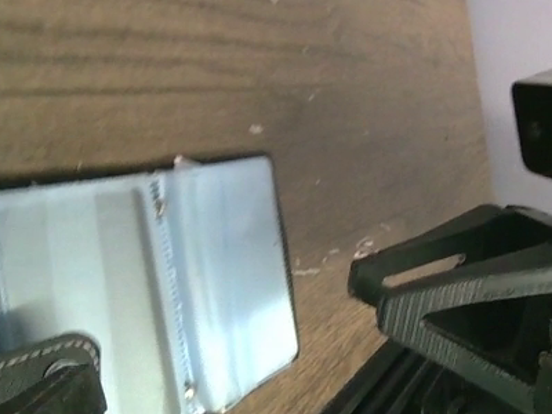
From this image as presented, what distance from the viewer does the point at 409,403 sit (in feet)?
1.27

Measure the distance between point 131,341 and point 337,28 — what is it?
24.7cm

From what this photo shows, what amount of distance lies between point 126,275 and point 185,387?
5.1 cm

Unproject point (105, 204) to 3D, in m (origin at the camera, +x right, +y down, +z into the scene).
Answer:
(-0.055, -0.001, 0.180)

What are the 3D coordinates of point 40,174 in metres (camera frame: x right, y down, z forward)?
(-0.073, -0.010, 0.174)

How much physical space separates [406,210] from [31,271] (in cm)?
31.5

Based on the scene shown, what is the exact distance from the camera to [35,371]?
5.58 inches

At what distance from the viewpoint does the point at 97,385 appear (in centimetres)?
9.3

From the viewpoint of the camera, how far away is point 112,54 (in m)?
0.20

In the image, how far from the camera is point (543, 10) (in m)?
0.63

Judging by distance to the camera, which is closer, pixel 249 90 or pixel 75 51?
pixel 75 51

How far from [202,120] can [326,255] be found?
0.390 feet

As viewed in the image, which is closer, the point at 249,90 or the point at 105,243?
the point at 105,243

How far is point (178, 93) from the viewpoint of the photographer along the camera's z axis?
226mm

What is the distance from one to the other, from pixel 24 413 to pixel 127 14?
0.17m

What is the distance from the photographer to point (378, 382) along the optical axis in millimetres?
360

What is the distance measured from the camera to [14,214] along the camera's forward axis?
0.15 metres

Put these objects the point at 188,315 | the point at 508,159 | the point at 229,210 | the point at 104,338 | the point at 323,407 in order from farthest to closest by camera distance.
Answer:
the point at 508,159
the point at 323,407
the point at 229,210
the point at 188,315
the point at 104,338

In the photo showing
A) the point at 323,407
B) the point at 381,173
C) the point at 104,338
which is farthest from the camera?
the point at 381,173

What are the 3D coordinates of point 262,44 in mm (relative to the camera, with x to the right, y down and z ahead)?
(-7, -84, 279)

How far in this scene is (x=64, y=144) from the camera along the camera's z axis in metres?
0.18

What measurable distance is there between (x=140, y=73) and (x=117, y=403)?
11.9 centimetres

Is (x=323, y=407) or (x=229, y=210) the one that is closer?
(x=229, y=210)
